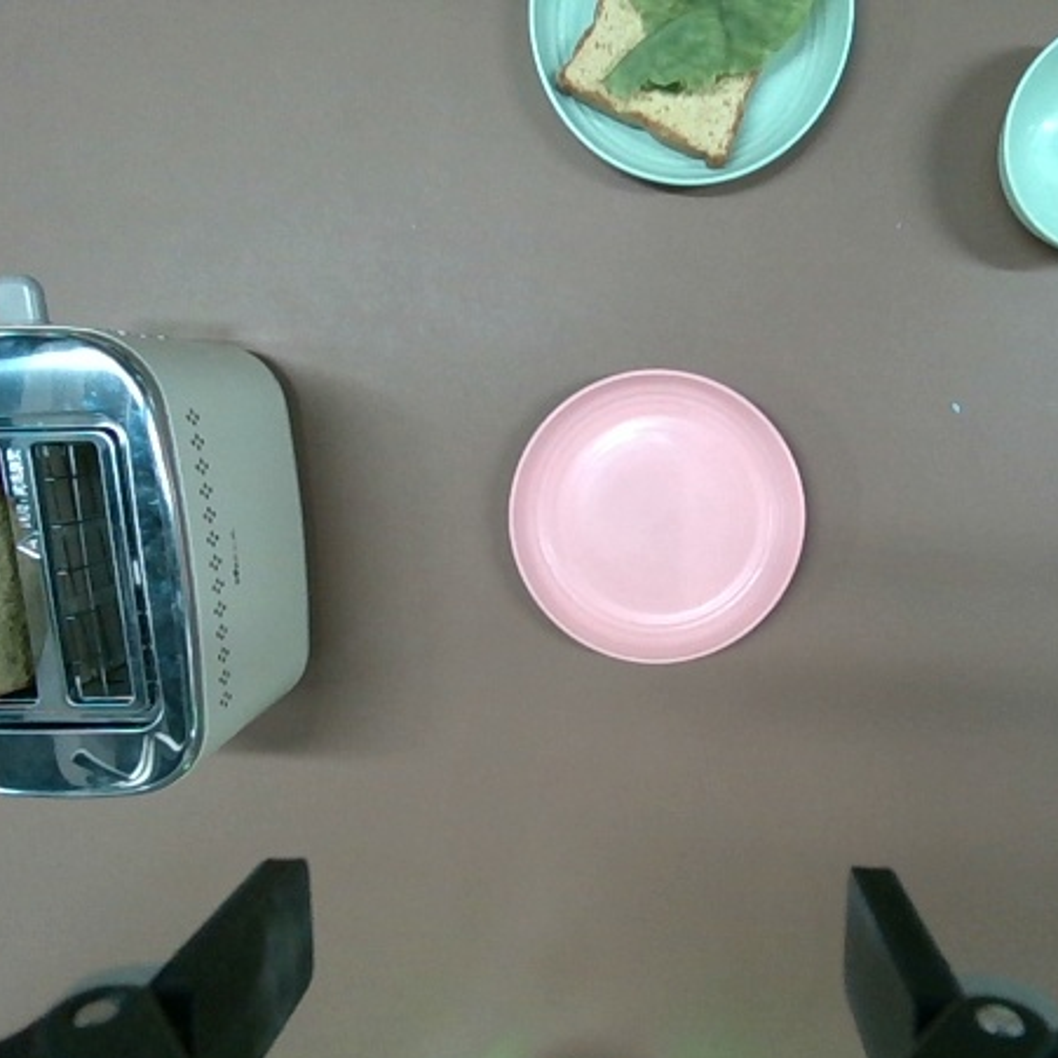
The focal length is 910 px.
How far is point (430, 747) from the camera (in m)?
0.666
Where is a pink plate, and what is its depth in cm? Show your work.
Position in the image: (658, 514)
Edge pixels: (507, 517), (805, 517)
Apparent size = 805 - 507 = 298 px
Real size ≈ 20.3 cm
Distance = focal length * real size / apparent size = 910 * 20.3 / 298 = 62.0 cm
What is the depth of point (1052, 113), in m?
0.560
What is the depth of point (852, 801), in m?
0.665
